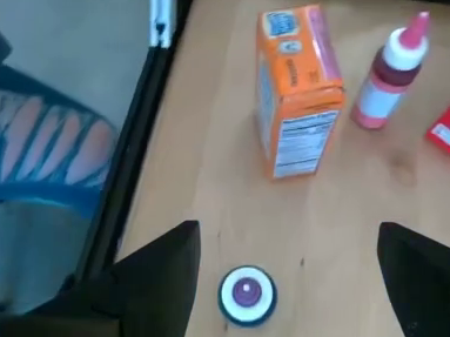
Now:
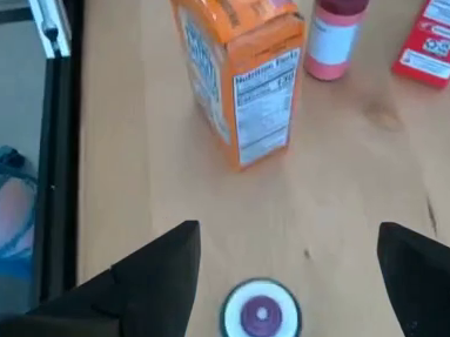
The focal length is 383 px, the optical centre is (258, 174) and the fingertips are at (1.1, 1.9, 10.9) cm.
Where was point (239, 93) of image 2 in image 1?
[283, 129]
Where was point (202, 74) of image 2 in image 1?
[264, 102]
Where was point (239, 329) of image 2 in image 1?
[229, 296]
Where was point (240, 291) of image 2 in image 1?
[237, 271]
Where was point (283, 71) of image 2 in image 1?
[322, 122]
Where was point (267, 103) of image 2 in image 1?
[304, 140]
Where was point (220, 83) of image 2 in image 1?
[272, 118]
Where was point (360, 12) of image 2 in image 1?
[406, 85]
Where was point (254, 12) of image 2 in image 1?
[310, 79]
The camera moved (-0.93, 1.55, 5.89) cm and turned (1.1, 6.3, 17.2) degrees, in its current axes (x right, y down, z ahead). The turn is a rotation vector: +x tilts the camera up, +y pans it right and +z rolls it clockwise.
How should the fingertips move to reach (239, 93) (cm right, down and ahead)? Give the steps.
Same point in image 1: (283, 129)
Lens distortion: small
Without the rotation = (283, 129) rotated by (-1.1, -6.3, -17.2) degrees = (228, 137)
Disparity in y = 137 - 93 = 44 px
Pixels from centre = 137 - 174 = -37 px
Depth = (focal length * move down - pixels from centre * move ahead) / disparity = (383 * 1.55 - (-37) * 5.89) / 44 = (593.65 - (-217.93)) / 44 = 811.58 / 44 = 18.4 cm
Right of the camera = (x - centre x) * depth / focal length = (239 - 258) * 18.4 / 383 = -0.9 cm
Down from the camera = (y - centre y) * depth / focal length = (93 - 174) * 18.4 / 383 = -3.9 cm
Offset = (right, down, depth) - fingertips = (-0.9, -3.9, 18.4) - (1.1, 1.9, 10.9) = (-2.0, -5.8, 7.5) cm
Between the fingers? no
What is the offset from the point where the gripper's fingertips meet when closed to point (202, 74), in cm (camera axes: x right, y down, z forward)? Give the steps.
Same point in image 1: (264, 102)
Lens distortion: small
Without the rotation = (264, 102) rotated by (-1.1, -6.3, -17.2) degrees = (202, 117)
Disparity in y = 117 - 74 = 43 px
Pixels from centre = 117 - 174 = -57 px
Depth = (focal length * move down - pixels from centre * move ahead) / disparity = (383 * 1.55 - (-57) * 5.89) / 43 = (593.65 - (-335.73)) / 43 = 929.38 / 43 = 21.6 cm
Right of the camera = (x - centre x) * depth / focal length = (202 - 258) * 21.6 / 383 = -3.2 cm
Down from the camera = (y - centre y) * depth / focal length = (74 - 174) * 21.6 / 383 = -5.6 cm
Offset = (right, down, depth) - fingertips = (-3.2, -5.6, 21.6) - (1.1, 1.9, 10.9) = (-4.3, -7.5, 10.7) cm
Between the fingers? no
